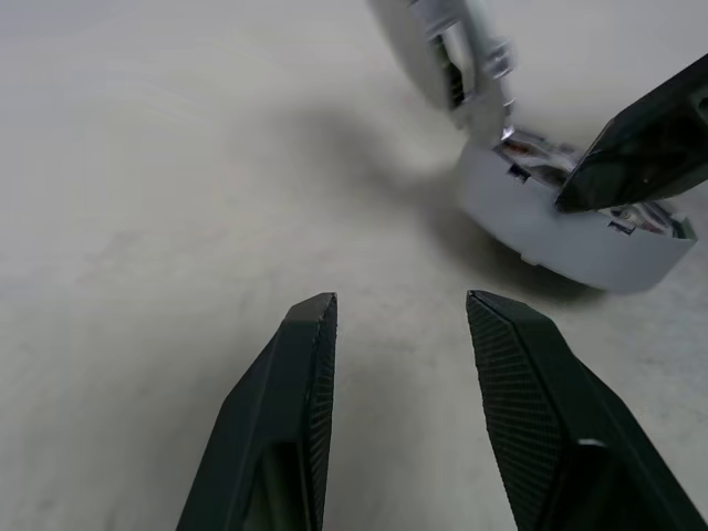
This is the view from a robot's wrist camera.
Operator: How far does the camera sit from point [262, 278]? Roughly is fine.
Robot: It's about 17 centimeters away.
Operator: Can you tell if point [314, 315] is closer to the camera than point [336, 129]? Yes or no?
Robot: Yes
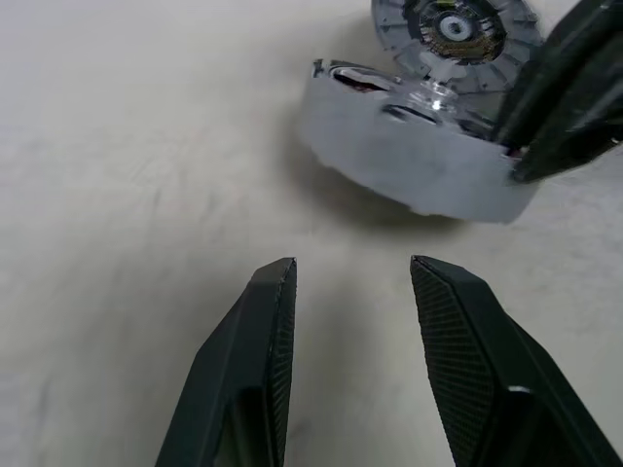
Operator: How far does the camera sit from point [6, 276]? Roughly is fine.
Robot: It's about 14 centimeters away.
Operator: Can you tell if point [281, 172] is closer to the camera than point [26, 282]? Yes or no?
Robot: No
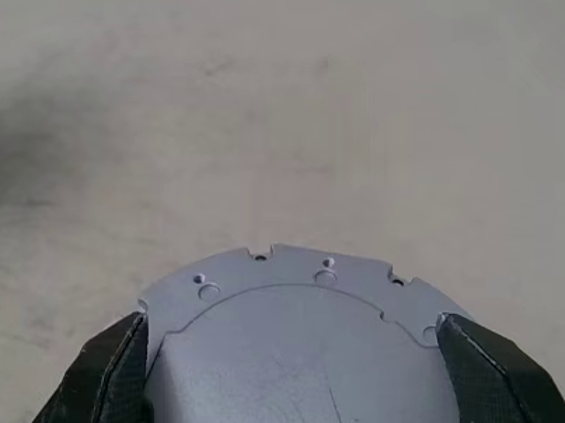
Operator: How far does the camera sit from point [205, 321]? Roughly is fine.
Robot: It's about 10 centimeters away.
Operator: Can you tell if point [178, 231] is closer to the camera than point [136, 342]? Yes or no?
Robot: No
